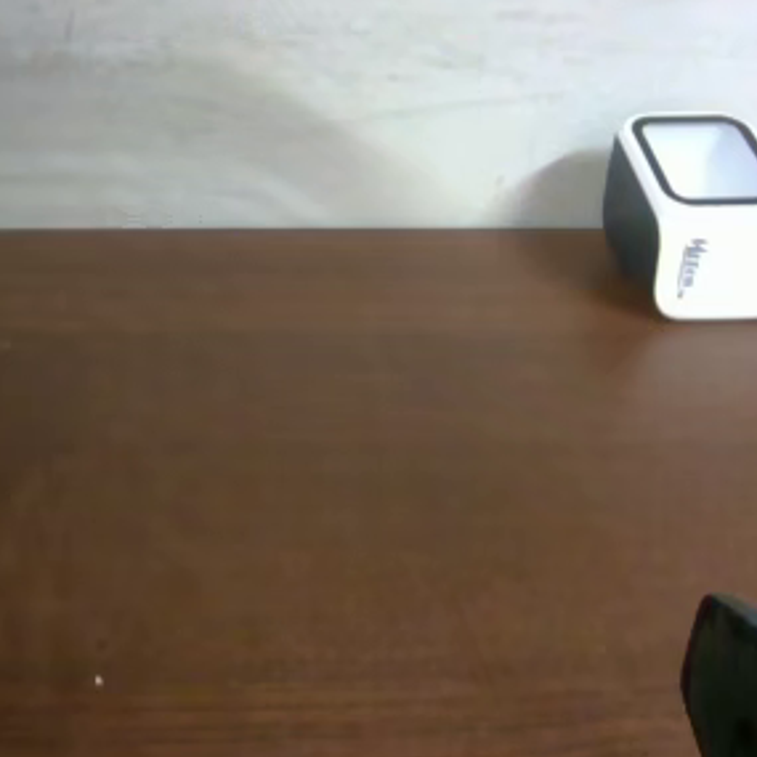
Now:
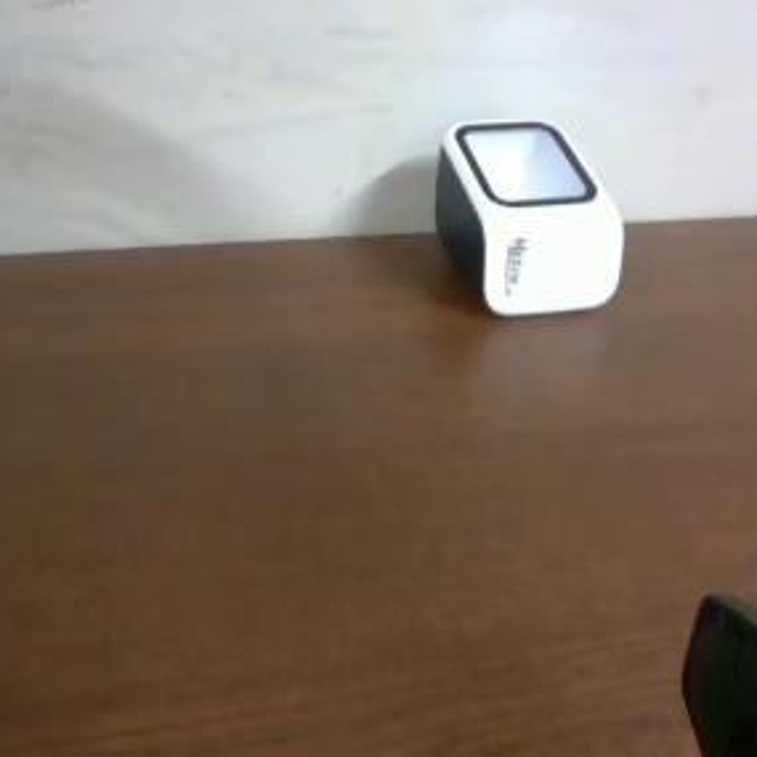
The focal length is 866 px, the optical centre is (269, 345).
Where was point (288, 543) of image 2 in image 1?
[440, 535]
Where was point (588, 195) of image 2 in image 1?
out of view
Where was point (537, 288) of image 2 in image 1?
[713, 292]
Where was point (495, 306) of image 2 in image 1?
[665, 309]
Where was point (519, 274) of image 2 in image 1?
[694, 277]
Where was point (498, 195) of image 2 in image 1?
[676, 191]
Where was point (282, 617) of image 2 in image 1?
[433, 609]
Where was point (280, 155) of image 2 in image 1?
[443, 141]
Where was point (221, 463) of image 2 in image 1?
[373, 448]
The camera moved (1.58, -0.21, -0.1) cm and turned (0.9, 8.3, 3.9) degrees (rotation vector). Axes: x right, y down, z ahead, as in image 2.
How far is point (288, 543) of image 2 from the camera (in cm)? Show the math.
In image 1: (440, 535)
Lens distortion: small
Without the rotation = (440, 535) rotated by (-0.9, -8.3, -3.9) degrees = (326, 538)
Parallax in x = 326 - 288 = 38 px
Pixels from centre = 326 - 269 = 57 px
Depth = (focal length * move right - pixels from centre * move ahead) / parallax = (866 * 1.58 - 57 * (-0.1)) / 38 = (1368.28 - (-5.7)) / 38 = 1373.98 / 38 = 36.2 cm
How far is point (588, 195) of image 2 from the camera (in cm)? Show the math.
In image 1: out of view, so can't triangulate
Depth ~ 52.6 cm
